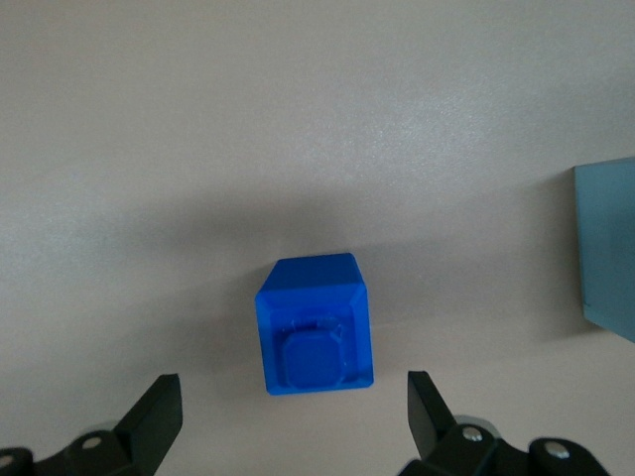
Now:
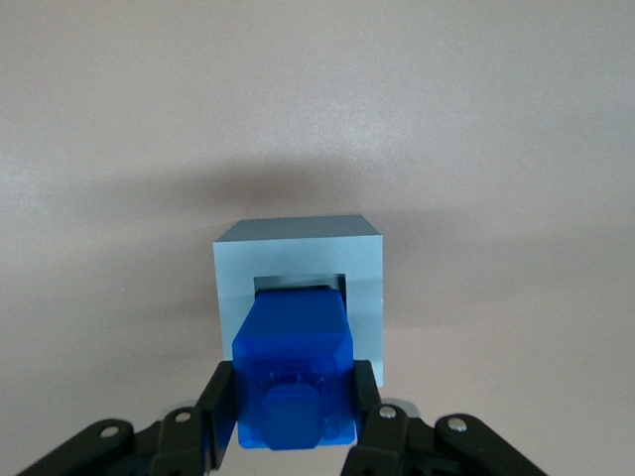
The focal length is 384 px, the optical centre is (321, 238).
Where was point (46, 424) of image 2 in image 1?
[321, 462]
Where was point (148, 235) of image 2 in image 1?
[453, 203]
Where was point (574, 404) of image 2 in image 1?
out of view
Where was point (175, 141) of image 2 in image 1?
[488, 77]
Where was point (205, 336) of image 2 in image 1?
[525, 328]
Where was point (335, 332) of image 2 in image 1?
moved
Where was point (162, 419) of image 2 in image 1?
on the gripper
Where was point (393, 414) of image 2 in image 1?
on the gripper
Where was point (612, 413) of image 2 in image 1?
out of view
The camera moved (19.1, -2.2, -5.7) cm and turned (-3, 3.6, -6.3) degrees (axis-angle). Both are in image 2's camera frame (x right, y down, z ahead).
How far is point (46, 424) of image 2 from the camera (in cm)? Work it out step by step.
In image 1: (321, 462)
Lens distortion: small
Corrected for the turn = (321, 462) rotated by (3, -3.6, 6.3) degrees = (274, 434)
Disparity in x = 274 - 46 = 228 px
Pixels from centre = 274 - 321 = -47 px
Depth = (focal length * move right - pixels from centre * move ahead) / disparity = (384 * 19.1 - (-47) * (-5.7)) / 228 = (7334.4 - 267.9) / 228 = 7066.5 / 228 = 31.0 cm
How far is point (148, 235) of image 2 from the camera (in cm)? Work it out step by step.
In image 1: (453, 203)
Lens distortion: small
Corrected for the turn = (453, 203) rotated by (3, -3.6, 6.3) degrees = (431, 197)
Disparity in x = 431 - 148 = 283 px
Pixels from centre = 431 - 321 = 110 px
Depth = (focal length * move right - pixels from centre * move ahead) / disparity = (384 * 19.1 - 110 * (-5.7)) / 283 = (7334.4 - (-627)) / 283 = 7961.4 / 283 = 28.1 cm
